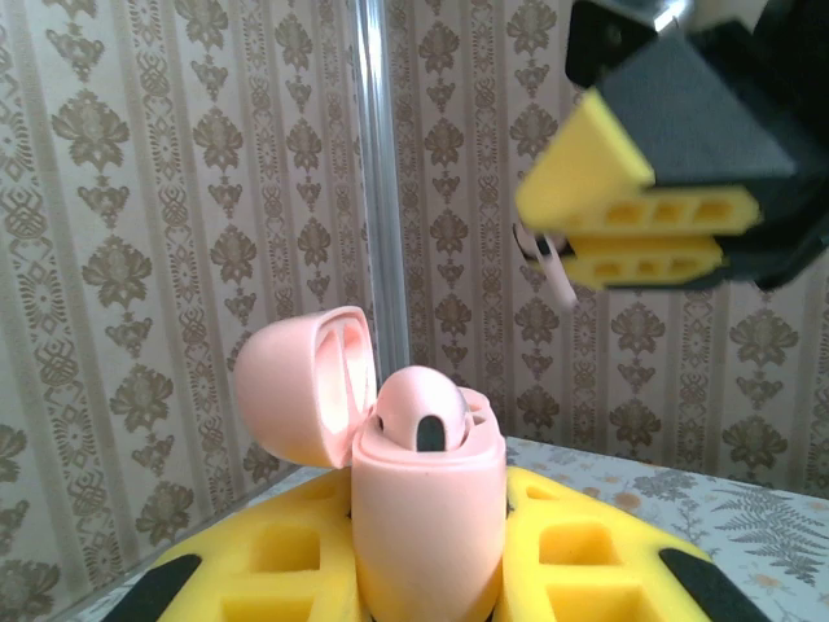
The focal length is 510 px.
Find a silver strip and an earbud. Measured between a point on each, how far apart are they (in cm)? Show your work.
Silver strip: at (372, 26), depth ~ 77.0 cm
Earbud: at (421, 408), depth ~ 6.5 cm
Difference in the image plane ~ 45.7 cm
Depth difference = 77.0 - 6.5 = 70.5 cm
Total distance = sqrt(difference in the image plane**2 + depth difference**2) = sqrt(45.7**2 + 70.5**2) = 84.0 cm
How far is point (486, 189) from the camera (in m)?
0.75
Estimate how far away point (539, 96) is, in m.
0.68
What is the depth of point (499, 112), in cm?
71.3
